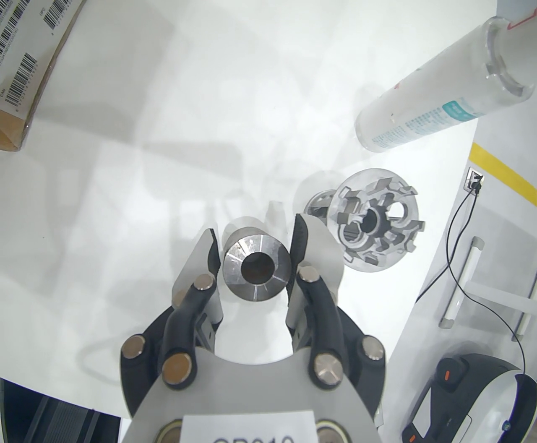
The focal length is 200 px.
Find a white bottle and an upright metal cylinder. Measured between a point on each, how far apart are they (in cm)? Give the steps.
White bottle: at (436, 108), depth ~ 9.5 cm
Upright metal cylinder: at (256, 268), depth ~ 10.0 cm
Difference in the image plane ~ 12.5 cm
Depth difference = 10.0 - 9.5 = 0.5 cm
Straight-line distance = sqrt(difference in the image plane**2 + depth difference**2) = sqrt(12.5**2 + 0.5**2) = 12.5 cm
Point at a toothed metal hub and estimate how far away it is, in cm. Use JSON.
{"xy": [373, 227], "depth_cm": 11.3}
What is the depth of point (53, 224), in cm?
13.6
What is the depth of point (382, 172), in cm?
10.6
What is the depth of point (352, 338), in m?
0.071
